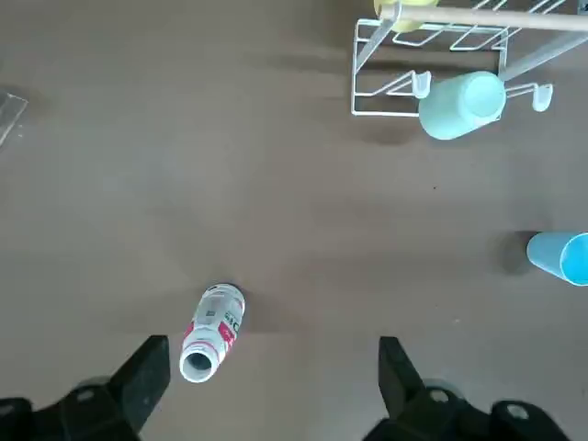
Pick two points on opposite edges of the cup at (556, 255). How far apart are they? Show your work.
Physical span ≈ 6.8 cm
Edge pixels: (556, 231), (556, 277)
Span in the image = 277 - 231 = 46 px
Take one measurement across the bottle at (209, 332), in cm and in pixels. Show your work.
Physical span ≈ 5.7 cm
Edge pixels: (190, 324), (234, 343)
Span in the image = √((234 - 190)² + (343 - 324)²) = 48 px
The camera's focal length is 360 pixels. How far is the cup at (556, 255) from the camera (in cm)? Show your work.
Depth = focal length × physical span / span in the image = 360 × 6.8 / 46 = 53.2 cm
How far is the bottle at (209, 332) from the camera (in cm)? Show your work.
Depth = focal length × physical span / span in the image = 360 × 5.7 / 48 = 42.8 cm
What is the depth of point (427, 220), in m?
0.561
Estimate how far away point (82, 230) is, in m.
0.529
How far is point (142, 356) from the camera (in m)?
0.120
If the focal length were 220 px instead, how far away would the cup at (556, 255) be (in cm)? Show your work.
Depth = focal length × physical span / span in the image = 220 × 6.8 / 46 = 32.5 cm
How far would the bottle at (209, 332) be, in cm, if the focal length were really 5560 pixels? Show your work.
Depth = focal length × physical span / span in the image = 5560 × 5.7 / 48 = 660.2 cm
